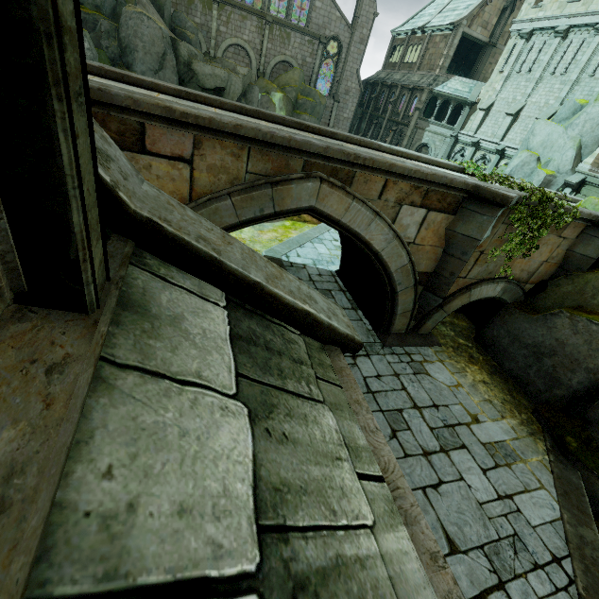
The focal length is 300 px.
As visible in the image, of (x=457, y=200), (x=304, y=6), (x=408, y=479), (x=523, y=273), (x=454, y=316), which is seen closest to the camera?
(x=408, y=479)

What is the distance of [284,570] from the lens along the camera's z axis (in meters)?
1.05

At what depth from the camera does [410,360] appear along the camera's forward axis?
30.3ft

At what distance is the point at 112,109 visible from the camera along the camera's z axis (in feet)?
15.1

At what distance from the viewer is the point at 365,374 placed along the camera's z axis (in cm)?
824

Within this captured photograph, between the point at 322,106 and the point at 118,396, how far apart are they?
38.0 m

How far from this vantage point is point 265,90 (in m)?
29.9

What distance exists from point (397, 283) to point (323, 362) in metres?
6.46

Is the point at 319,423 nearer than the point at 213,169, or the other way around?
the point at 319,423

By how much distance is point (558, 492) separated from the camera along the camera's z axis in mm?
6723

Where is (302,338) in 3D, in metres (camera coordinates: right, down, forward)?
(0.03, 0.33, 2.57)

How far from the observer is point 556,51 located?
78.8ft

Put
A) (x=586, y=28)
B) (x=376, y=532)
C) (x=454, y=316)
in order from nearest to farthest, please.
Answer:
(x=376, y=532) < (x=454, y=316) < (x=586, y=28)

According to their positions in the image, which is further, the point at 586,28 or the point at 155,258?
the point at 586,28

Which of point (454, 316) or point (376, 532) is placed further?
point (454, 316)

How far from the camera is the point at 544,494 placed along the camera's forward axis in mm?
6623

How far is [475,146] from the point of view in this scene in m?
29.9

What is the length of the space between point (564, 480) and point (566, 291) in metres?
5.67

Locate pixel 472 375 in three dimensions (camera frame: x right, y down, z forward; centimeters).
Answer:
(541, 237, 941)

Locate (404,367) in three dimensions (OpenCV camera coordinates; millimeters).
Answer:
(3112, 1997, 8919)

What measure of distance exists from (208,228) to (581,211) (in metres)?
11.0

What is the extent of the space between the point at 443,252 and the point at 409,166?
2933 mm

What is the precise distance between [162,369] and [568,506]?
922 cm
